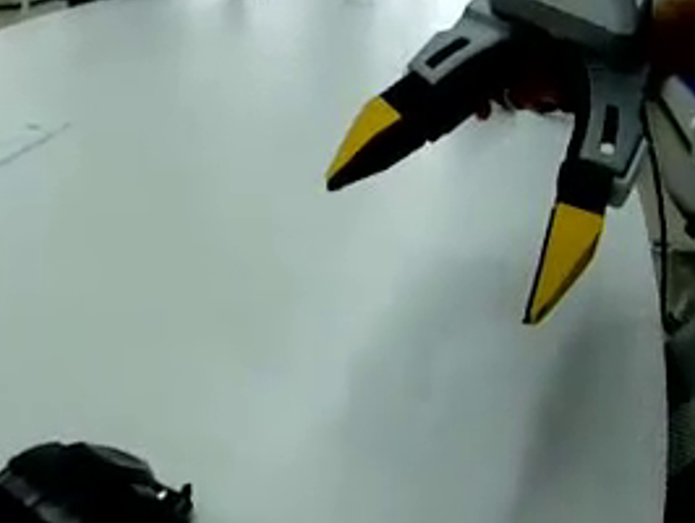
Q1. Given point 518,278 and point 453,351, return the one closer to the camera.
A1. point 453,351

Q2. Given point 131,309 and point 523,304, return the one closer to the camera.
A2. point 131,309

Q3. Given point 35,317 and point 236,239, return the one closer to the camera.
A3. point 35,317

